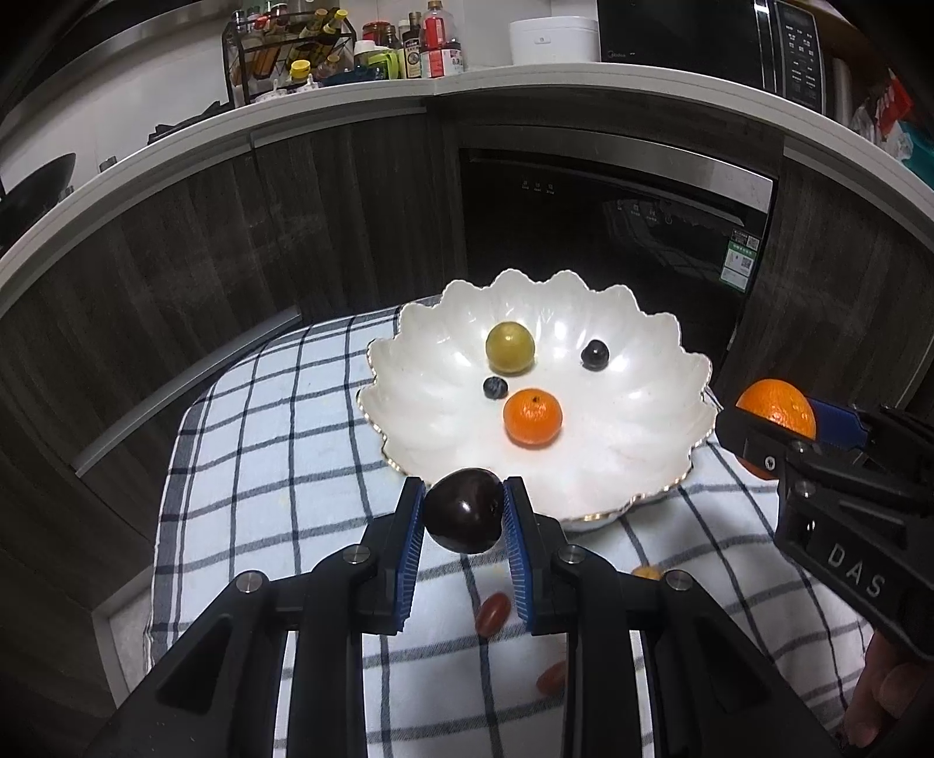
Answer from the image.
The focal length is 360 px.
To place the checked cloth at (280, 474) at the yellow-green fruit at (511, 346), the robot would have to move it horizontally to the right in the image.
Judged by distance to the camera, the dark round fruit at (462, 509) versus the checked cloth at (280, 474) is closer.
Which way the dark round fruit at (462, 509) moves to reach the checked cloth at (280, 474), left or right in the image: left.
